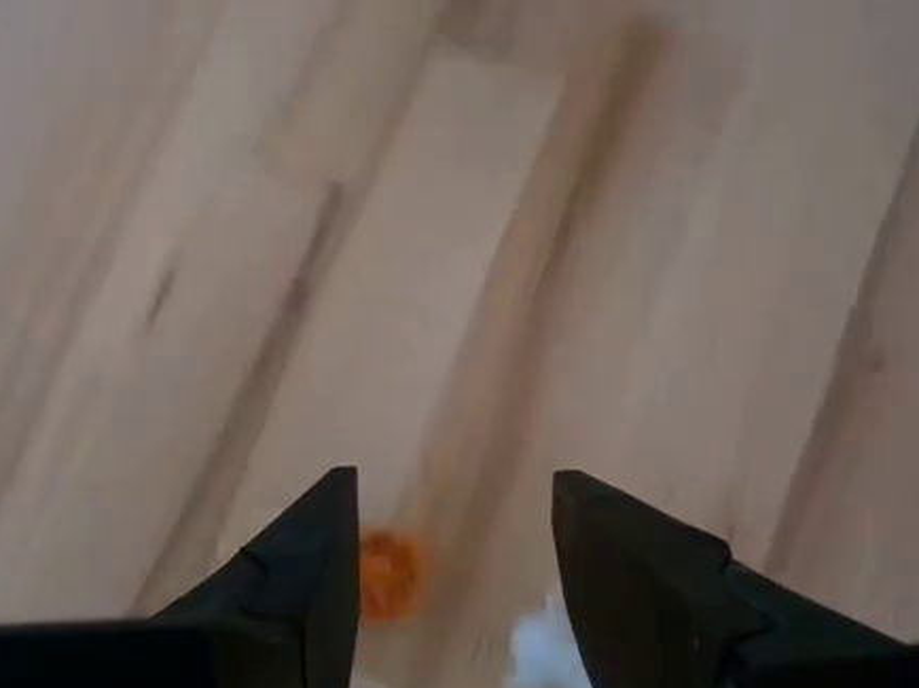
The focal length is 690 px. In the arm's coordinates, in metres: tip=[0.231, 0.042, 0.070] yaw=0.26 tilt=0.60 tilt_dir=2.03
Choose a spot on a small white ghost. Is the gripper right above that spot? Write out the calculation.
Small white ghost: pixel (547, 655)
Spot straight below the gripper: (499, 524)
Error right in the picture ~ 0.012 m
Error up in the picture ~ -0.033 m
Picture right, in the arm's axes = (cos(yaw), sin(yaw)) = (cos(0.26), sin(0.26)) = (0.966, 0.257)
Picture up, in the arm's axes = (-sin(yaw), cos(yaw)) = (-0.257, 0.966)
Move = error right * picture right + error up * picture up = 0.012 * (0.966, 0.257) + (-0.033) * (-0.257, 0.966) = (0.020, -0.029) m
Target = tip + move = (0.231, 0.042) + (0.020, -0.029) = (0.251, 0.013) m
Length of the move = sqrt(0.020**2 + (-0.029)**2) = 0.035 m
Lined up (within 0.02 m)? 0.035 >= 0.02, so no
